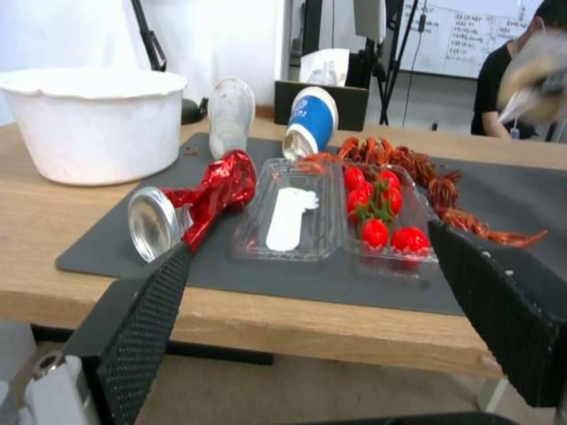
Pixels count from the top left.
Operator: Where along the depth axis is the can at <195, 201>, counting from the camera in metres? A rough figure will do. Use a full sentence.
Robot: The range from the camera to the can at <195, 201> is 0.28m.
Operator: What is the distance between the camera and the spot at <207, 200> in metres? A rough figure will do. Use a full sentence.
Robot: Along the camera's viewing axis, the spot at <207, 200> is 0.29m out.
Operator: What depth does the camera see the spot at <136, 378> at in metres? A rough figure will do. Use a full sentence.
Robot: The distance from the camera to the spot at <136, 378> is 0.08m.
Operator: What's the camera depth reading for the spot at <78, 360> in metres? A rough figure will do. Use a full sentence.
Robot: Looking through the camera, the spot at <78, 360> is about 0.06m away.
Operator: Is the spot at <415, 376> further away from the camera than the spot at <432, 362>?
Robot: Yes
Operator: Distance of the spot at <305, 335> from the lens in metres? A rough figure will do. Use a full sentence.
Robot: From where the picture was taken, the spot at <305, 335> is about 0.23m away.
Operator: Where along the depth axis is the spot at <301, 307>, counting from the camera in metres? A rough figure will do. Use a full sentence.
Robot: The camera sees the spot at <301, 307> at a depth of 0.24m.
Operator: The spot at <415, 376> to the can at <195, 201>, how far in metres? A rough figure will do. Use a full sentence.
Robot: The spot at <415, 376> and the can at <195, 201> are 1.17m apart.
